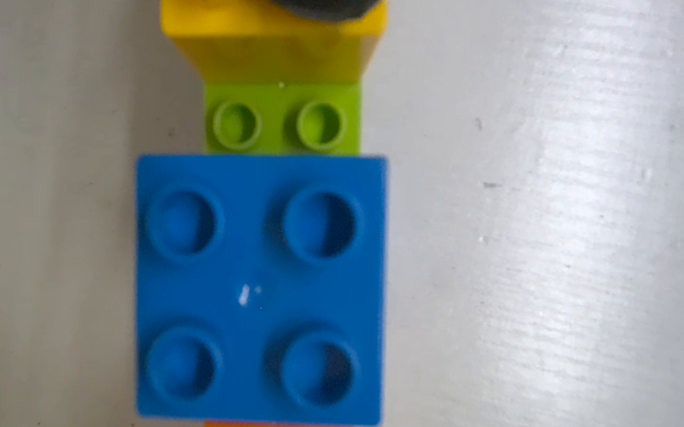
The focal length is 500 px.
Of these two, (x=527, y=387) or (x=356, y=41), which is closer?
(x=356, y=41)

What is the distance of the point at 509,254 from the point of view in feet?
0.526

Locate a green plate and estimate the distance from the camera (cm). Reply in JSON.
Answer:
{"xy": [280, 119], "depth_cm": 8.9}

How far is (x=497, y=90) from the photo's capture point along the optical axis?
0.528 feet

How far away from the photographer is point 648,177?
0.536 feet

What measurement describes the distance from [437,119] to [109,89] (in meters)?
0.105

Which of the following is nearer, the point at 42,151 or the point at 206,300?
the point at 206,300

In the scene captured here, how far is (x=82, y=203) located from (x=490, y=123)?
13.2cm

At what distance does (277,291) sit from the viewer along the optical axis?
7.3 cm

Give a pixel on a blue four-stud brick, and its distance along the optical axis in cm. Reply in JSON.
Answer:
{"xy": [258, 289], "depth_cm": 7.3}

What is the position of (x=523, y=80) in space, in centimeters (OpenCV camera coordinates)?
(5.4, -3.8, 16.2)

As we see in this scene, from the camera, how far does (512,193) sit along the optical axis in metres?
0.161

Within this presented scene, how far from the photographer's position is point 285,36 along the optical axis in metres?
0.072

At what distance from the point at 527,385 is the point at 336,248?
11.3 cm

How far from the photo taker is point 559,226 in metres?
0.161

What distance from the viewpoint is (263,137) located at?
8.8 centimetres

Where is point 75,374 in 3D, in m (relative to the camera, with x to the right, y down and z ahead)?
(-0.088, 0.050, 0.150)

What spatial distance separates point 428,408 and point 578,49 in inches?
4.46

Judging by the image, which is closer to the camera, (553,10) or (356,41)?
(356,41)
